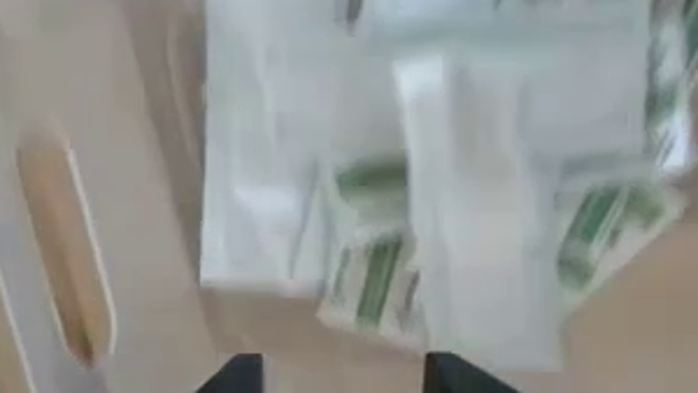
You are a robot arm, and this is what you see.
which is nearer, the spot at pixel (131, 38) or the spot at pixel (627, 54)
the spot at pixel (627, 54)
Say whether the spot at pixel (136, 61) sits closer to the lens than the spot at pixel (417, 63) does.
no
How far from the camera would you say the spot at pixel (331, 103) is?
about 19.8 centimeters
Check whether the distance from the camera to the spot at pixel (168, 203) is below 9 centimeters.
no
